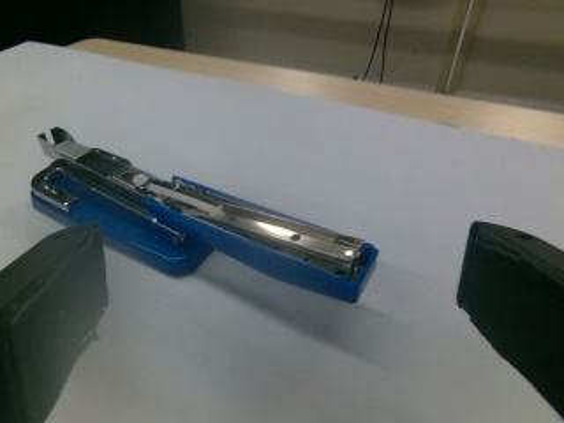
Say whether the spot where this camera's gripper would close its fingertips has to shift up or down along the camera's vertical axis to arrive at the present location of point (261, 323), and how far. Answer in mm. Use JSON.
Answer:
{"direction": "down", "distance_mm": 44}

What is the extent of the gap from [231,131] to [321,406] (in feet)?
0.706

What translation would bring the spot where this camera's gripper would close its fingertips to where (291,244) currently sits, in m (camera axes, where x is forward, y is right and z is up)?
(0.047, 0.006, -0.007)

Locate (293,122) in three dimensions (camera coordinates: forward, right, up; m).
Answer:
(0.310, 0.008, 0.072)

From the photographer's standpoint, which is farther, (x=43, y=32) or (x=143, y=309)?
(x=43, y=32)

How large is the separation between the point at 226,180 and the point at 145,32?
1031 millimetres

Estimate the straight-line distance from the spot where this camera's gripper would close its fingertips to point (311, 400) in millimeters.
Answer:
75

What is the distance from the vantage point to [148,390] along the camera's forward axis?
148 millimetres

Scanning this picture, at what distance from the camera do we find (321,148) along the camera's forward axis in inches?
11.06

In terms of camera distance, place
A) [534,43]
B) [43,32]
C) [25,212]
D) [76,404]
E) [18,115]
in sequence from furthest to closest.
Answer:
1. [534,43]
2. [43,32]
3. [18,115]
4. [25,212]
5. [76,404]

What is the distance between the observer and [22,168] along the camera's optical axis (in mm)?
266

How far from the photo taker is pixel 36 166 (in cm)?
26.8

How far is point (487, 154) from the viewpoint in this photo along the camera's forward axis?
0.273 metres

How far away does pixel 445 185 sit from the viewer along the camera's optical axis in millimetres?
246

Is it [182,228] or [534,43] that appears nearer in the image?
[182,228]

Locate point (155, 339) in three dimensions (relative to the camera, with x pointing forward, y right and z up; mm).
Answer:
(165, -56, -57)

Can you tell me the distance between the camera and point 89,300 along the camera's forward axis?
0.076 meters

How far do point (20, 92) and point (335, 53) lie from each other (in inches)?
46.22

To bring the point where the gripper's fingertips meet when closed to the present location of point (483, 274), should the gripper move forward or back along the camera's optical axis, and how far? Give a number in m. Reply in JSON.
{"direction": "back", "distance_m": 0.026}

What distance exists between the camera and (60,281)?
6.6cm

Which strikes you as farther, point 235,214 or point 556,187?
point 556,187

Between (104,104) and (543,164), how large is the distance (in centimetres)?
35.0

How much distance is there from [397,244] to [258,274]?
7.6 cm

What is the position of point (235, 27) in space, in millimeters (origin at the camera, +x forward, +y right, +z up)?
(1435, -179, 698)

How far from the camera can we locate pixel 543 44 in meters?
1.168

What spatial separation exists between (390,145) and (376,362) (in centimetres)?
16.9

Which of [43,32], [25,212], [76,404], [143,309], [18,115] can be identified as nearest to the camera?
[76,404]
